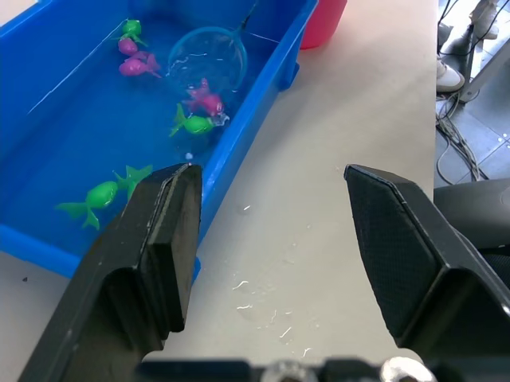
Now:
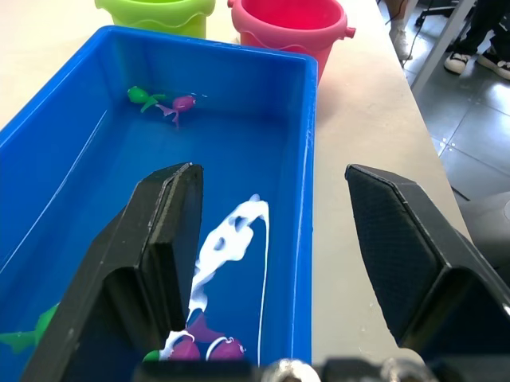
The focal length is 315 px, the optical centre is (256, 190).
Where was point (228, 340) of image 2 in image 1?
hidden
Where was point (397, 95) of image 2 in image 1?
[419, 57]
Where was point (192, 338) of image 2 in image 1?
hidden
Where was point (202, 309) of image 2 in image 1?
hidden
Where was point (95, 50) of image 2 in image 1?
out of view
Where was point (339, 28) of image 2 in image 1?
out of view
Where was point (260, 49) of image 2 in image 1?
out of view
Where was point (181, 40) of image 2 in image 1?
out of view
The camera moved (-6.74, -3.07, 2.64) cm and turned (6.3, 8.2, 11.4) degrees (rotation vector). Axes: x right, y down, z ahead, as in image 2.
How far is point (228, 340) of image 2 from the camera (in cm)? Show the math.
In image 1: hidden, so can't triangulate
Depth by eye ≈ 17.8 cm
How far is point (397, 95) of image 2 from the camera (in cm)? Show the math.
In image 1: (419, 57)
Lens distortion: small
Corrected for the turn = (419, 57) rotated by (-6.3, -8.2, -11.4) degrees = (337, 80)
Parallax in x = 337 - 397 = -60 px
Pixels from centre = 337 - 256 = 81 px
Depth = (focal length * move right - pixels from centre * move ahead) / parallax = (315 * (-6.74) - 81 * 2.64) / (-60) = (-2123.1 - 213.84) / (-60) = -2336.94 / (-60) = 38.9 cm
